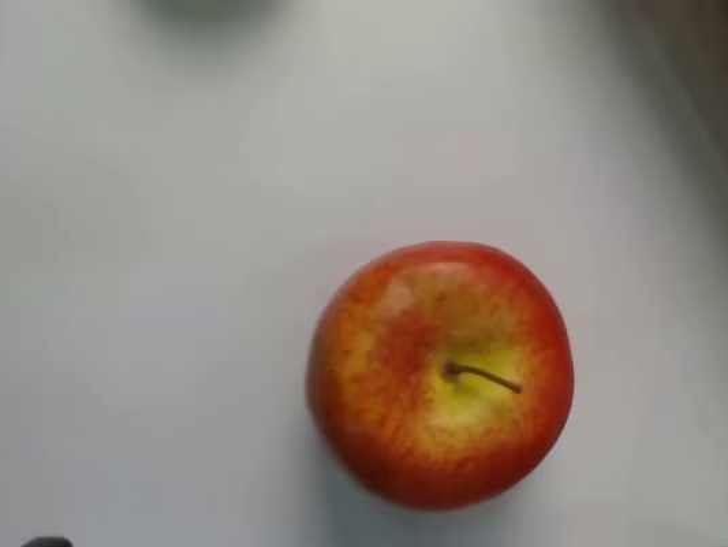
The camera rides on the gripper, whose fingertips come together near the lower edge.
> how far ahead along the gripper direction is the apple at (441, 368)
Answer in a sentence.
For the fingertips to be even with the apple at (441, 368), the arm must advance 10.7 centimeters.
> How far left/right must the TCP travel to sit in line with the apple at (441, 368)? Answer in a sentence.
The lateral shift required before the jaws line up with the apple at (441, 368) is 1.1 centimeters to the right.
